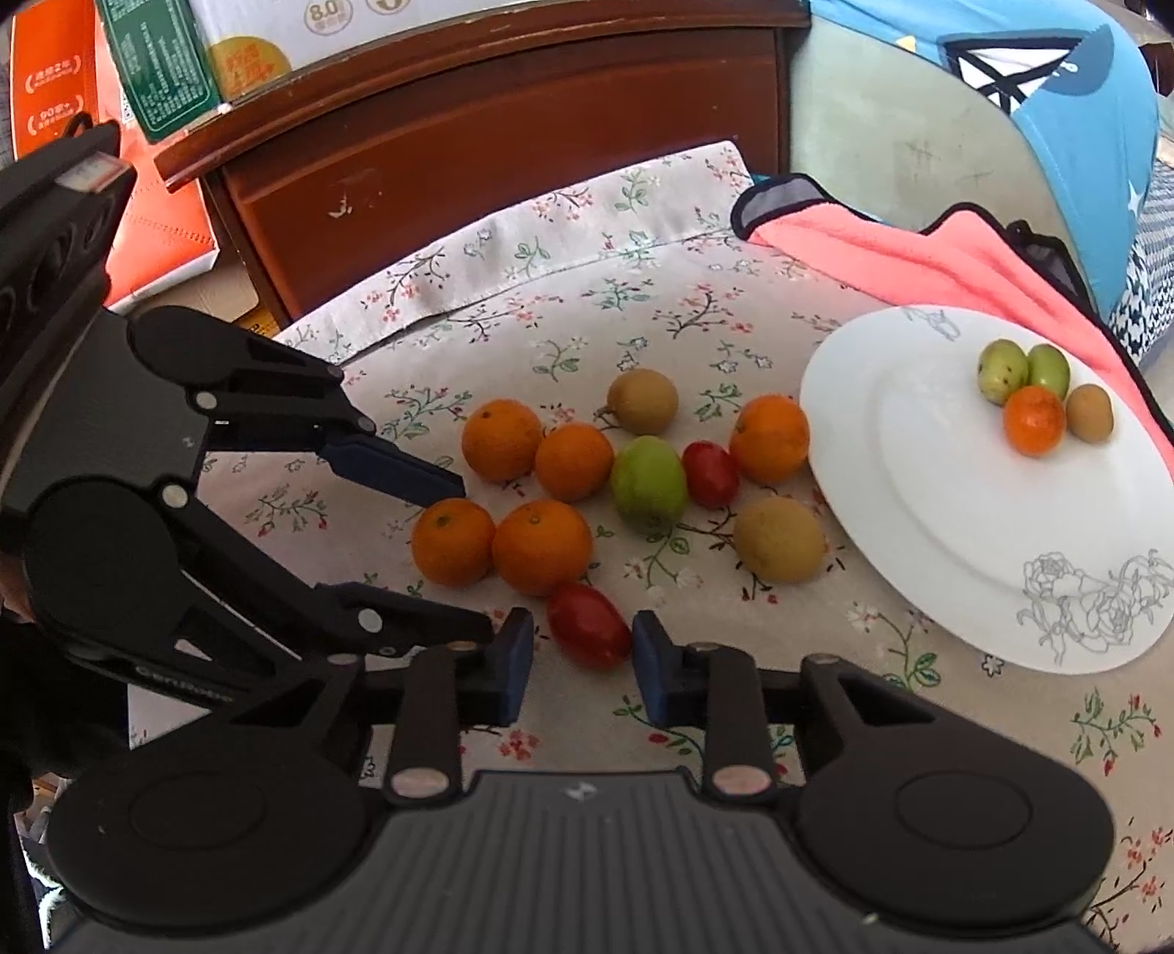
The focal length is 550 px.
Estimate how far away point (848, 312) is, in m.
0.267
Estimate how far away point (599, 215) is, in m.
0.337
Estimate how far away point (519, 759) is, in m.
0.152
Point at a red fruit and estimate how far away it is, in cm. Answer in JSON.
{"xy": [591, 624], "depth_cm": 15.8}
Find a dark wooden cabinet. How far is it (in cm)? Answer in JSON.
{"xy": [478, 147], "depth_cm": 30.3}
